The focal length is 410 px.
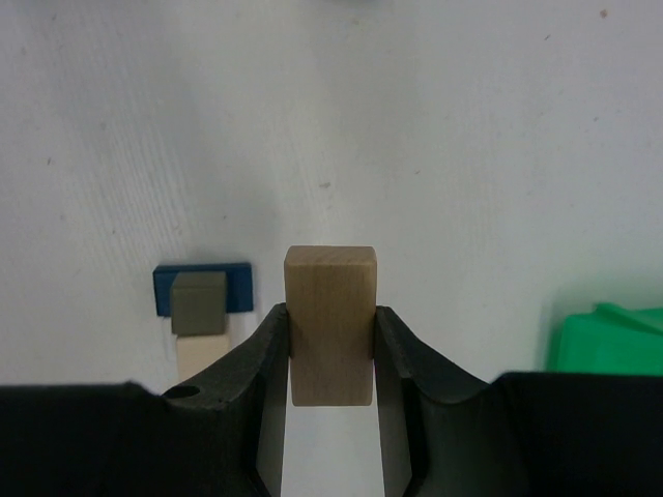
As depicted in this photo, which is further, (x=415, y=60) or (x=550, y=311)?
(x=550, y=311)

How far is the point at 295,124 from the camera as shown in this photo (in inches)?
9.88

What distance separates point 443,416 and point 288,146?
22.9 centimetres

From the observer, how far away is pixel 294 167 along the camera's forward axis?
258 millimetres

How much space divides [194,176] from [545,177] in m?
0.242

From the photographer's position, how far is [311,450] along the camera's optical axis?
1.033ft

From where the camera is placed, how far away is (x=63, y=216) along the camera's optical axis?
235 mm

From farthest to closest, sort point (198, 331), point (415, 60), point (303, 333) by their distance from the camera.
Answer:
point (415, 60)
point (198, 331)
point (303, 333)

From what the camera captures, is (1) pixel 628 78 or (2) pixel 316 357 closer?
(2) pixel 316 357

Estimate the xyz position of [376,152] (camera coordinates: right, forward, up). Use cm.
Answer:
(2.4, 26.7, 6.7)

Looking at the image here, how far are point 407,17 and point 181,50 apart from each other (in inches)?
5.33

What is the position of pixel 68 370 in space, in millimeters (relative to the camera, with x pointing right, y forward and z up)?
(-173, 257, -74)

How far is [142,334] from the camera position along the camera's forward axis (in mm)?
263

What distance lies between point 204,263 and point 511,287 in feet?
0.742

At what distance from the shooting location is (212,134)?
24.2 cm

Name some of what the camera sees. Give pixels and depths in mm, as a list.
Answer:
- tan block (329,300): 128 mm

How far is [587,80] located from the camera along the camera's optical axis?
0.282 metres

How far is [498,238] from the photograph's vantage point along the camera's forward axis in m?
0.300
